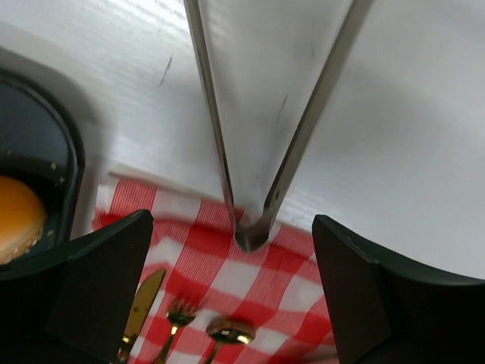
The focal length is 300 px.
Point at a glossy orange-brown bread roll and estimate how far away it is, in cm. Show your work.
Position in the image: (23, 211)
Endpoints: (22, 183), (22, 253)
Size in the image = 253 - 183 = 70 px
True size ≈ 4.0 cm
Depth = focal length * true size / size in the image = 300 * 4.0 / 70 = 17.1 cm
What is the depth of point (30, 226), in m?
0.165
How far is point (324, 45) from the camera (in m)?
0.149
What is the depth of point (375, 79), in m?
0.157
